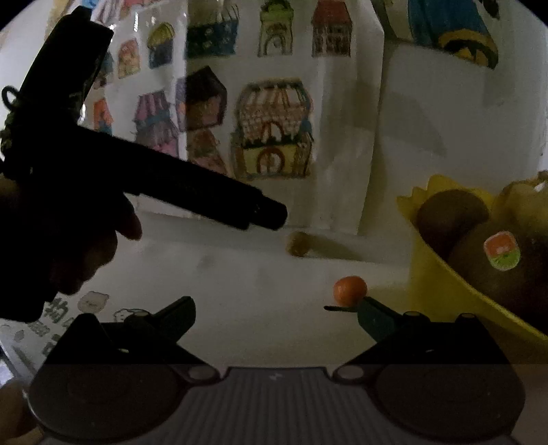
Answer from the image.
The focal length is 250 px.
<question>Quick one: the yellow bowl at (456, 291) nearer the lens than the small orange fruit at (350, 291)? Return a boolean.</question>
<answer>True</answer>
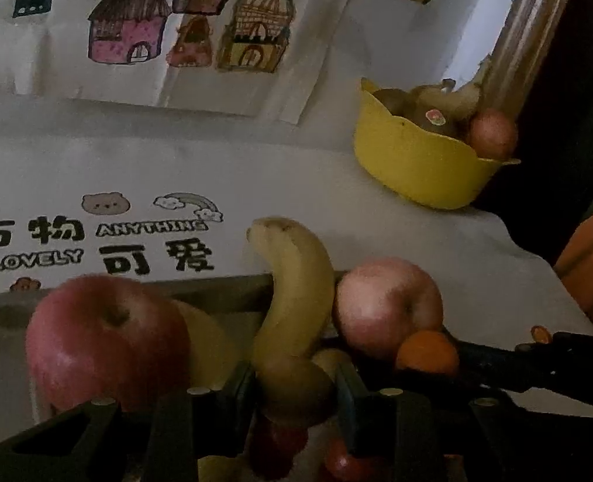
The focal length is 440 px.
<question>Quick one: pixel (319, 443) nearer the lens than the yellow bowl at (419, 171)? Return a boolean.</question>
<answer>True</answer>
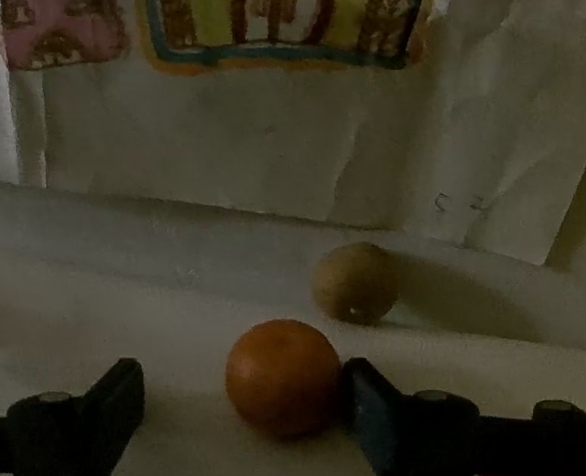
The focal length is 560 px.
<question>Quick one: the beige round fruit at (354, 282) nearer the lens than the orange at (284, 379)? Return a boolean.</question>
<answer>False</answer>
